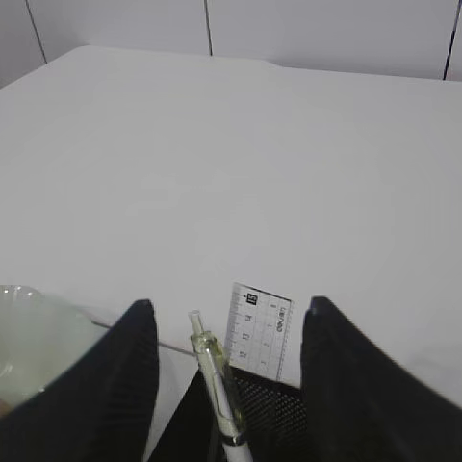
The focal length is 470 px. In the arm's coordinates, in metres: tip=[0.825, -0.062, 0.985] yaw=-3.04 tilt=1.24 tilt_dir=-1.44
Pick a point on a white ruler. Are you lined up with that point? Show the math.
White ruler: pixel (259, 328)
Spot straight below the gripper: below the picture
Error right in the picture ≈ 0.009 m
Error up in the picture ≈ 0.050 m
Picture right, in the arm's axes = (cos(yaw), sin(yaw)) = (cos(-3.04), sin(-3.04)) = (-0.995, -0.101)
Picture up, in the arm's axes = (-sin(yaw), cos(yaw)) = (0.101, -0.995)
Move = error right * picture right + error up * picture up = 0.009 * (-0.995, -0.101) + 0.050 * (0.101, -0.995) = (-0.004, -0.051) m
Goal = tip + move = (0.825, -0.062) + (-0.004, -0.051) = (0.821, -0.113) m
Length of the move = sqrt((-0.004)^2 + (-0.051)^2) = 0.051 m
Lined up (within 0.02 m)? 0.051 >= 0.02, so no
